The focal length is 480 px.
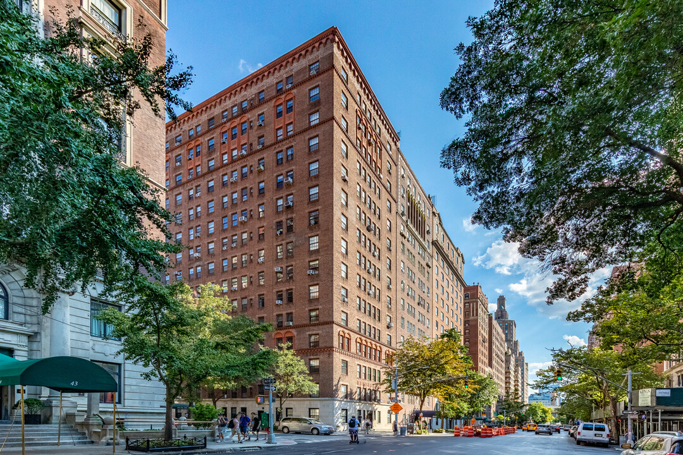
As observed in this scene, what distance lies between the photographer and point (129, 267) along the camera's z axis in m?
14.7

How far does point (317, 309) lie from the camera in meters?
53.1

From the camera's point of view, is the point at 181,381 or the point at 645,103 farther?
the point at 181,381

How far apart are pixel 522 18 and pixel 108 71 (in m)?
10.6

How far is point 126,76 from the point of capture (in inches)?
524

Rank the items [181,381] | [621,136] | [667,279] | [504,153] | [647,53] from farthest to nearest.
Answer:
[181,381] > [667,279] > [504,153] > [621,136] > [647,53]

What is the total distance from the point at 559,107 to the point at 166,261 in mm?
12723

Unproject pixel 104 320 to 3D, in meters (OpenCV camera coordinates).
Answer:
(-10.73, 4.23, 21.80)

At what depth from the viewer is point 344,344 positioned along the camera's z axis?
54.0 meters

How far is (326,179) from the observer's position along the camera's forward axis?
55.2m

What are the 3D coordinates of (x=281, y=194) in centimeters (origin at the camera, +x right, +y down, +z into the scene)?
(-735, -401, 5916)

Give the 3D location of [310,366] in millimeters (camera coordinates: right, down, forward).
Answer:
(-3324, 15045, 52125)

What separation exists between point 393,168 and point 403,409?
120 ft

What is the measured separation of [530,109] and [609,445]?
137 ft

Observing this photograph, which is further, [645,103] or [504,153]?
[504,153]

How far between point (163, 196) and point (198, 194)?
3681 centimetres

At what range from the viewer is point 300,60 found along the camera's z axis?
6028 cm

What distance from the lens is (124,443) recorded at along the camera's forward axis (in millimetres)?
21969

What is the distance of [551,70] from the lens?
33.3 ft

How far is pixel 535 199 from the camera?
430 inches

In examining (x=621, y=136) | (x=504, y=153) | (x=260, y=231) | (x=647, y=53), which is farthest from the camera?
(x=260, y=231)

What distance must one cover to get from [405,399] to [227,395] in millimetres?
28040

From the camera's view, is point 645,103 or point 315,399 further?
point 315,399
